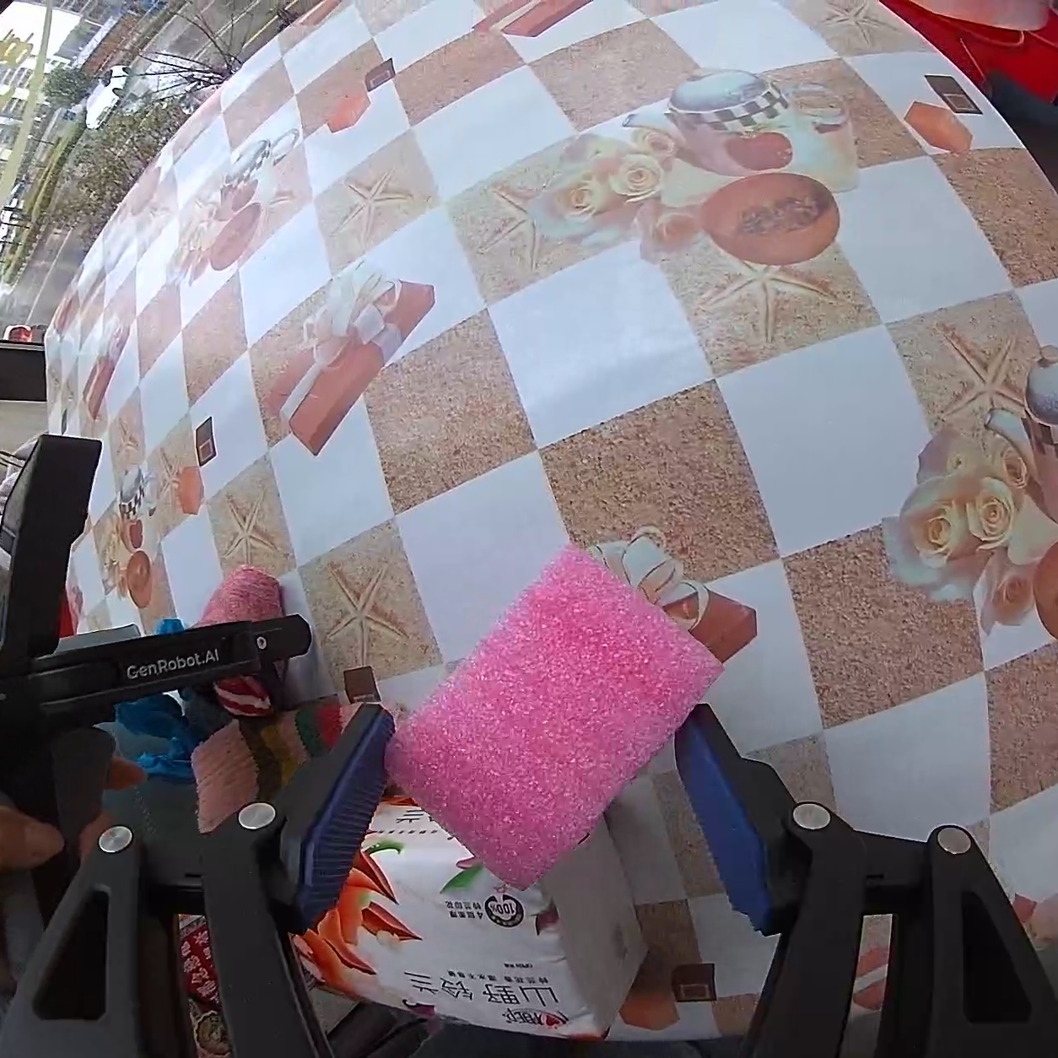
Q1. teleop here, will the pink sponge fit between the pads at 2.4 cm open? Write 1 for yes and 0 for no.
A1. 0

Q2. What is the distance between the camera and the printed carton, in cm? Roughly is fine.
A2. 14

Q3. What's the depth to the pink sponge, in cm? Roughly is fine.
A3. 11

